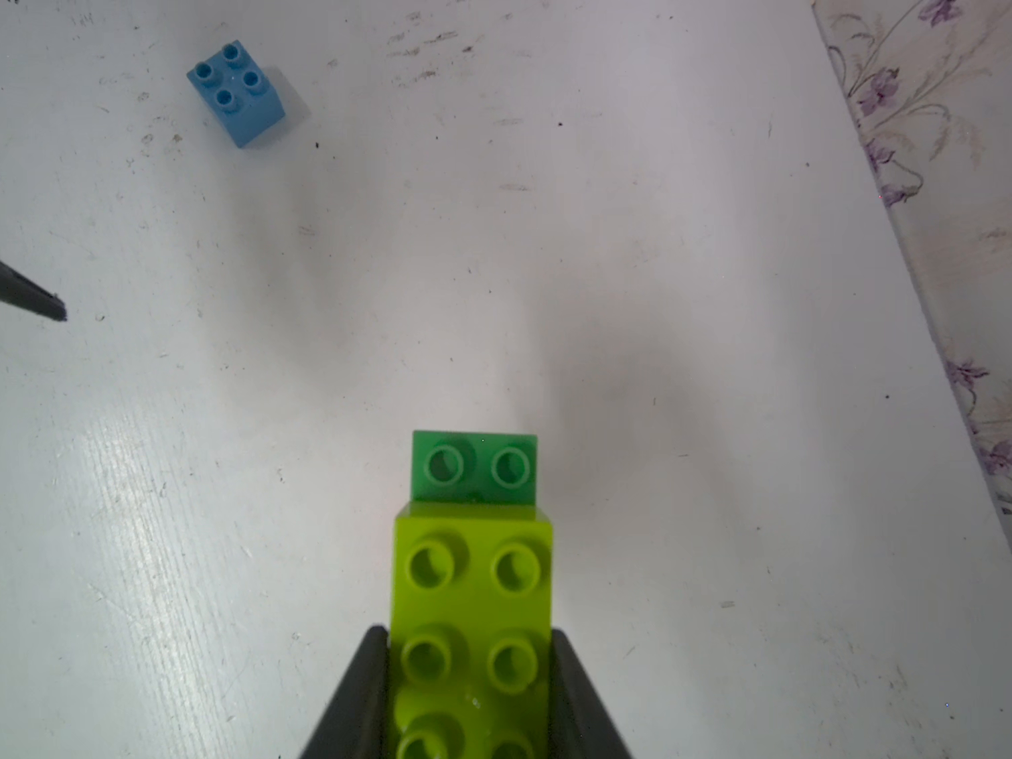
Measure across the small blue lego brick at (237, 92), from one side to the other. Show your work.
Physical size ≈ 3.0 cm
Edges: (212, 110), (264, 73)
Size in the image = sqrt((264 - 212)^2 + (110 - 73)^2) = 64 px
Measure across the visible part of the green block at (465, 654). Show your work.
Physical size ≈ 3.0 cm
Edges: (390, 652), (548, 657)
Size in the image = sqrt((548 - 390)^2 + (657 - 652)^2) = 158 px
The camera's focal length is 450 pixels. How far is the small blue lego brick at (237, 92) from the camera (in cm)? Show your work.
Distance = focal length * physical size / size in the image = 450 * 3.0 / 64 = 21.1 cm
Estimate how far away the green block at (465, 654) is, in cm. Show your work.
Distance = focal length * physical size / size in the image = 450 * 3.0 / 158 = 8.5 cm
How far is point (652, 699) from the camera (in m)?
0.243
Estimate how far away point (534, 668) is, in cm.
8.3
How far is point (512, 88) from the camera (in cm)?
25.5
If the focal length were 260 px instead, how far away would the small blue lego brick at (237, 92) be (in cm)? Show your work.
Distance = focal length * physical size / size in the image = 260 * 3.0 / 64 = 12.2 cm
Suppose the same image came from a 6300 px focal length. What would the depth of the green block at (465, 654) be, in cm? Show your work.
Distance = focal length * physical size / size in the image = 6300 * 3.0 / 158 = 119.6 cm
